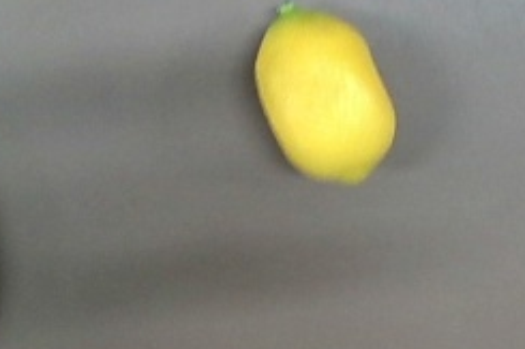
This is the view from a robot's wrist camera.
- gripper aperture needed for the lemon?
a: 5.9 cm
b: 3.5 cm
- a: 5.9 cm
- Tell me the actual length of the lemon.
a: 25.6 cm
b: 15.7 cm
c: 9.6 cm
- c: 9.6 cm
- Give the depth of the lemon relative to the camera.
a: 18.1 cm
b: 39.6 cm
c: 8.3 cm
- b: 39.6 cm
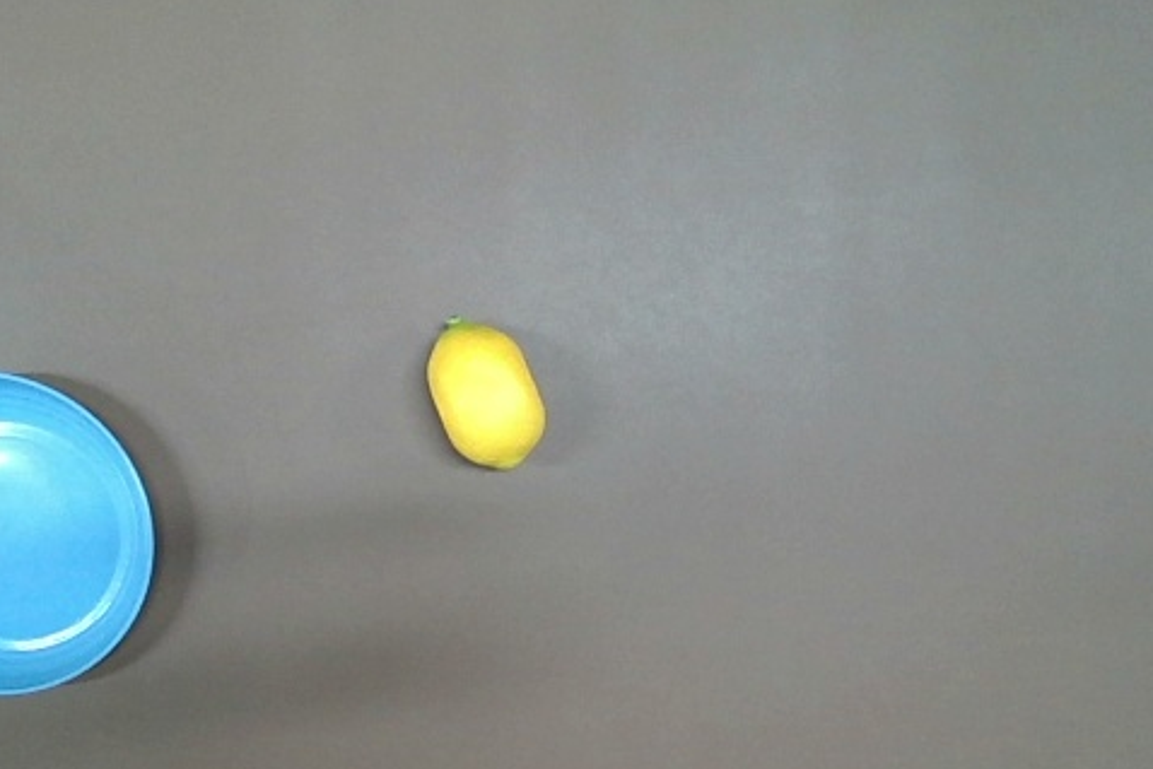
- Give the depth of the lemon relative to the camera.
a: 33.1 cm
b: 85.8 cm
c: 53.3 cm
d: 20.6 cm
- c: 53.3 cm
